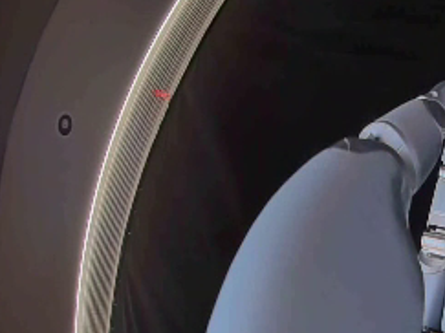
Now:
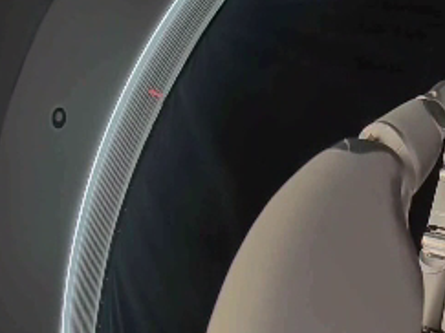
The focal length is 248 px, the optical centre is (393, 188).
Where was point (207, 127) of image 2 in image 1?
[214, 123]
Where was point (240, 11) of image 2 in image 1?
[242, 7]
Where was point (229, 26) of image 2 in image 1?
[232, 23]
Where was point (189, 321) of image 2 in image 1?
[202, 318]
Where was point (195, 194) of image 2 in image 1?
[203, 191]
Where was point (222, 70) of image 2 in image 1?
[226, 66]
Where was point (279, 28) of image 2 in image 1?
[282, 20]
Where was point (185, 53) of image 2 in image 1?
[189, 53]
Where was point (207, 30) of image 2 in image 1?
[210, 28]
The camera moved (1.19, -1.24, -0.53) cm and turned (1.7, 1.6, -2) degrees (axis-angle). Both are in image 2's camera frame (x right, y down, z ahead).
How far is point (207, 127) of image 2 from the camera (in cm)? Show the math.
In image 1: (214, 123)
Lens distortion: too large to triangulate
Estimated depth ≈ 85.2 cm
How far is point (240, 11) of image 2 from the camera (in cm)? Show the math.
In image 1: (242, 7)
Lens distortion: too large to triangulate
Estimated depth ≈ 108.1 cm
